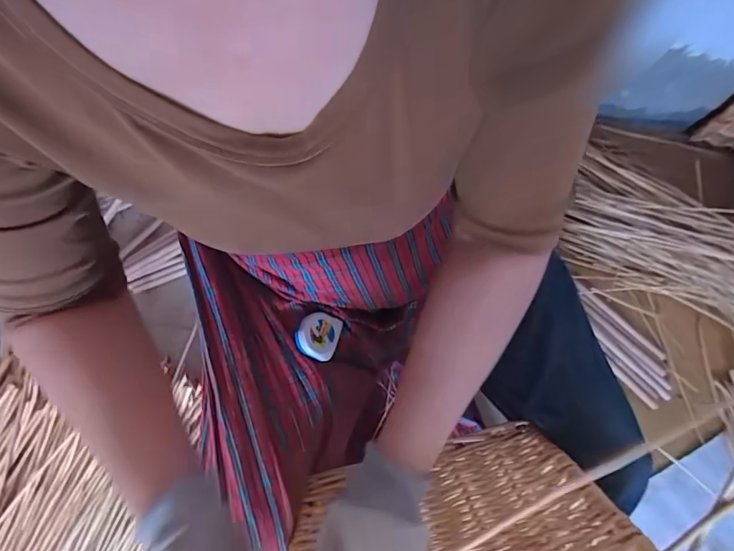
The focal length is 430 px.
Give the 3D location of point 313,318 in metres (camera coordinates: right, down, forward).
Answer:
(-0.063, 0.050, 0.507)

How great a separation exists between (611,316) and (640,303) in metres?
0.067

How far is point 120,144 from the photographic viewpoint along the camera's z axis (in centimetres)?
23.4

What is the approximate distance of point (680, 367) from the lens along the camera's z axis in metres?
0.871

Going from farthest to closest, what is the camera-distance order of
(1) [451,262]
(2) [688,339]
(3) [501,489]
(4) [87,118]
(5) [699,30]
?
(2) [688,339] → (5) [699,30] → (3) [501,489] → (1) [451,262] → (4) [87,118]

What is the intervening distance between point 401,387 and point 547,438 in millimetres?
239

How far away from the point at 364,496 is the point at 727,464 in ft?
2.675

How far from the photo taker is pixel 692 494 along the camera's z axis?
796 millimetres

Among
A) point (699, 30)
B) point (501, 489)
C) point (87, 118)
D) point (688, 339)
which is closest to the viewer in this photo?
point (87, 118)

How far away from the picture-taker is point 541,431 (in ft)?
1.660

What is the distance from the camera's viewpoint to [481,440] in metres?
0.537

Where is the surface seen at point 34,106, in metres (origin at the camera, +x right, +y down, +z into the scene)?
(-0.162, -0.082, 0.210)

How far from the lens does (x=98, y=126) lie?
222 millimetres

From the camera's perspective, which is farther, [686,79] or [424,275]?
[686,79]

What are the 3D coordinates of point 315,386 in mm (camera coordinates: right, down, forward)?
(-60, 129, 502)

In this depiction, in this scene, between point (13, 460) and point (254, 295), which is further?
point (13, 460)

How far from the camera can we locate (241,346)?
47.3 cm

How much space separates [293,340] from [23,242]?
27.7 centimetres

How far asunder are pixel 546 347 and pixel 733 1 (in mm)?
659

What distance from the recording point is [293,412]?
1.577ft

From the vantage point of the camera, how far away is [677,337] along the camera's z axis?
879 millimetres

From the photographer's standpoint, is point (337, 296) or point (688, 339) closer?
point (337, 296)

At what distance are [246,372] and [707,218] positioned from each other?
928 millimetres
